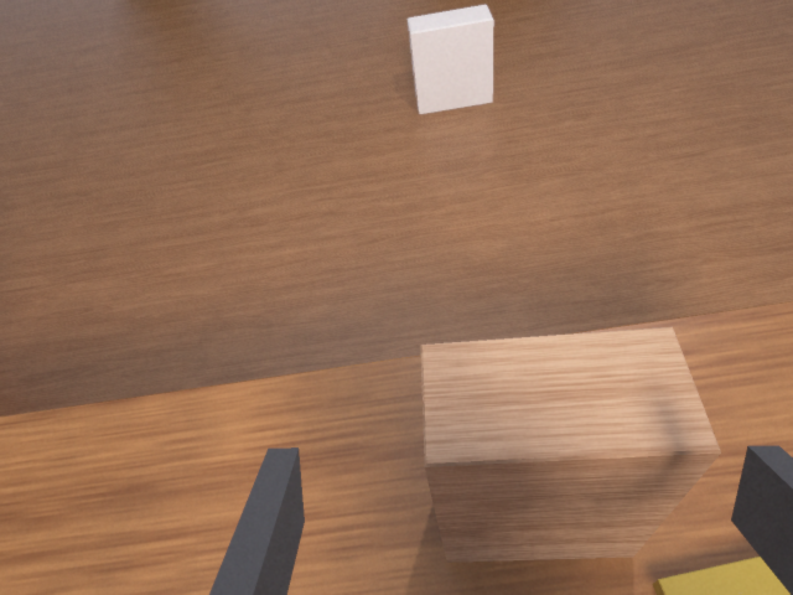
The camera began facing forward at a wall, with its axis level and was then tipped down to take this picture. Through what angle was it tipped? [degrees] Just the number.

51

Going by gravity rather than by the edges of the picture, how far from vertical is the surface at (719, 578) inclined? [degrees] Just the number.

90

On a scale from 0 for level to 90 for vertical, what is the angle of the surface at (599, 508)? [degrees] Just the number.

90

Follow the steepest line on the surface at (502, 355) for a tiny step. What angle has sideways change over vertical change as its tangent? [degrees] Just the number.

90

